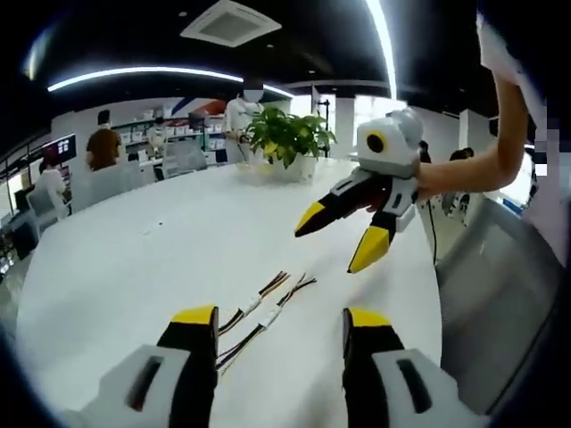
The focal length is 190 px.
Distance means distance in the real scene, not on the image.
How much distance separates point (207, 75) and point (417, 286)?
5191 mm

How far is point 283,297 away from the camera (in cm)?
22.7

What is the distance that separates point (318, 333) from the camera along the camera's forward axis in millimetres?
177

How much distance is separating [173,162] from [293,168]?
86.80 inches

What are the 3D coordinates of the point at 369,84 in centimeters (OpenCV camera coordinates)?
(223.6, -354.1, 360.1)

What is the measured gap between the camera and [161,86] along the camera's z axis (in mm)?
3142

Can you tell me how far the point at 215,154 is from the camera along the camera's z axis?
3180 mm

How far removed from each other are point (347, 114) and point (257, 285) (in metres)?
5.517

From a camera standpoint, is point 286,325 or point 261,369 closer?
point 261,369

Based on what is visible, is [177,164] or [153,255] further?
[177,164]

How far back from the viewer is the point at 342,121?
15.223 ft

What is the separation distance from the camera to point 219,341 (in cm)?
16.0

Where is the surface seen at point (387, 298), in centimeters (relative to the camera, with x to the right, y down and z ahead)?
(14.4, 11.0, 21.8)

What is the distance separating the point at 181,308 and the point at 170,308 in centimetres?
1.6

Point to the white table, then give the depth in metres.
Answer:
(133, 267), 0.240 metres

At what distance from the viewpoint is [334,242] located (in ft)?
1.159

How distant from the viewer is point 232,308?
8.03 inches

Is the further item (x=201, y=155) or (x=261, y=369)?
(x=201, y=155)
